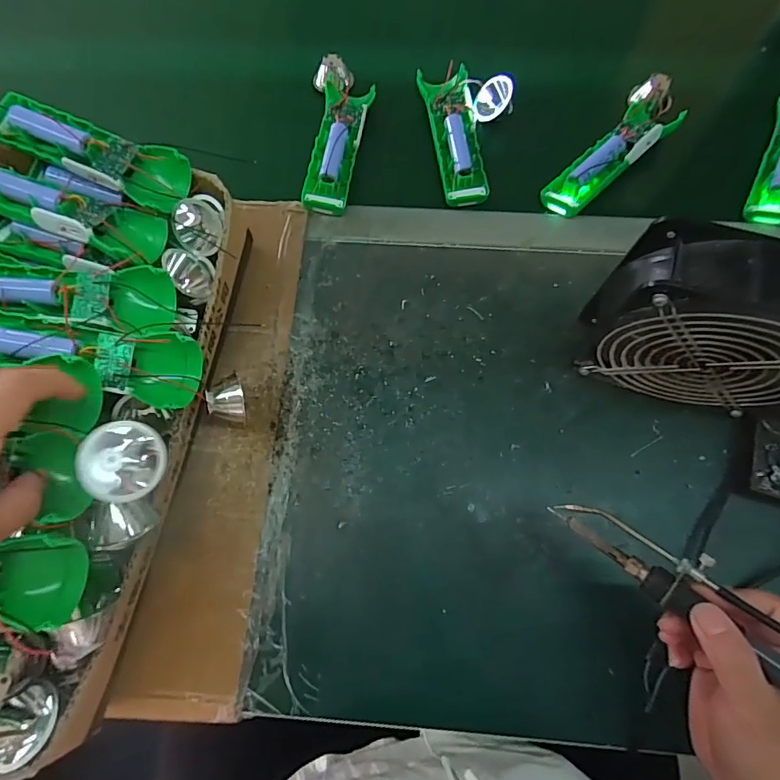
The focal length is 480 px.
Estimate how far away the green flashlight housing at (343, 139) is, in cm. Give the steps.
Endpoints: (348, 94), (322, 213)
True span ≈ 11.9 cm
Apparent span = √((348 - 322)² + (213 - 94)²) = 122 px
Depth = focal length × true span / apparent span = 480 × 11.9 / 122 = 46.8 cm
